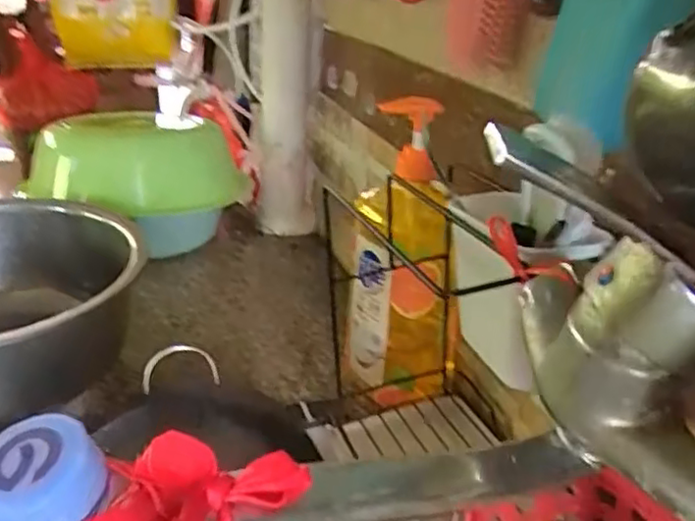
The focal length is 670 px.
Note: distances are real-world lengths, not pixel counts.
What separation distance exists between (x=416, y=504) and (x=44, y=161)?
88.9 cm

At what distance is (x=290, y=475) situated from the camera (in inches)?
8.39

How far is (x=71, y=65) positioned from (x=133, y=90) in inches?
4.79

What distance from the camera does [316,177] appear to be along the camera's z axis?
1107mm

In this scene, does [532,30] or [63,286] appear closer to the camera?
[532,30]

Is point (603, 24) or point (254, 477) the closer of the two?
point (254, 477)

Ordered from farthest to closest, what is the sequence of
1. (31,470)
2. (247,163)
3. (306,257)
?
(247,163)
(306,257)
(31,470)

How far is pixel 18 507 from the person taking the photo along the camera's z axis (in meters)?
0.159

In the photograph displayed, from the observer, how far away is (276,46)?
40.95 inches

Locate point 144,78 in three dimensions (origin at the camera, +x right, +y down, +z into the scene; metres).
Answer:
(-0.390, -0.350, 1.281)

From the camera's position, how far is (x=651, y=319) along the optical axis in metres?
0.242

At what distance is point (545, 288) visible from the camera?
13.23 inches

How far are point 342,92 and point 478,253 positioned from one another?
0.456m

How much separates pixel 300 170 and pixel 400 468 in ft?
2.862

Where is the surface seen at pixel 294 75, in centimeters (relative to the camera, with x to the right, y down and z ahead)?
(-8.2, -28.7, 104.3)

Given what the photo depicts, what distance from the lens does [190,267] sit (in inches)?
37.68

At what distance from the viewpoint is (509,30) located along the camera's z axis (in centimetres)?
52.2

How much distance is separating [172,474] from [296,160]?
938mm

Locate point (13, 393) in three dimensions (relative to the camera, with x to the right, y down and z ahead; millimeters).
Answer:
(-315, 126, 610)

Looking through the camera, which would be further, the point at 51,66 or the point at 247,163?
the point at 51,66

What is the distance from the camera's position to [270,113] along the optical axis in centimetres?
116.2

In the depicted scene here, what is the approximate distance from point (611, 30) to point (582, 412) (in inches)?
9.93

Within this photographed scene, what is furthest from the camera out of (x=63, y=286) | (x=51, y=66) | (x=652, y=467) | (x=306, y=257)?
(x=51, y=66)
